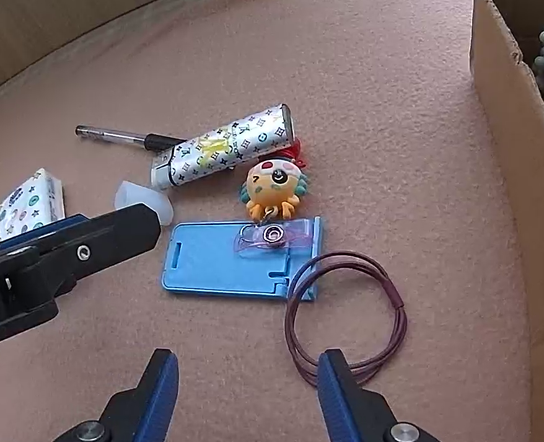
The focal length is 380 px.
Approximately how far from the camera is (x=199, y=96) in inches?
9.31

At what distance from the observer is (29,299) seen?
84mm

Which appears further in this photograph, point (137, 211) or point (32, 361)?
point (32, 361)

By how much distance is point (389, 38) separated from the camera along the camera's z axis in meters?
0.21

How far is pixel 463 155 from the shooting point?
166 mm

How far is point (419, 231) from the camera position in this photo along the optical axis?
0.16 meters

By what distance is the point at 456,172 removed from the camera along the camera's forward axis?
16.3cm

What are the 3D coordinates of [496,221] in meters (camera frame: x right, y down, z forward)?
(0.099, -0.002, 0.148)

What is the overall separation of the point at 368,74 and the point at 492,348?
157mm

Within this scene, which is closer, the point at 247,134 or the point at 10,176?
the point at 247,134

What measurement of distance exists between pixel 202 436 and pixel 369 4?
0.28m

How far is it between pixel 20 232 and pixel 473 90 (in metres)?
0.27

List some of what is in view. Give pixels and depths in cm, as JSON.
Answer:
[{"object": "felt mat", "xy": [306, 77], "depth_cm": 21.6}, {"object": "blue card holder", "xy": [225, 264], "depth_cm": 17.3}, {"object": "cardboard box", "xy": [536, 215], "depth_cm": 11.4}]

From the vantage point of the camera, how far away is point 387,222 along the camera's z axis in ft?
0.54

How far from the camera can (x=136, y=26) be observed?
322 mm

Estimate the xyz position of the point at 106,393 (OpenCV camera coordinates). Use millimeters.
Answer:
(-84, 86, 166)

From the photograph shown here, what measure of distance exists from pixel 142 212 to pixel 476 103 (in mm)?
173

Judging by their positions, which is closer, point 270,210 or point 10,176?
point 270,210
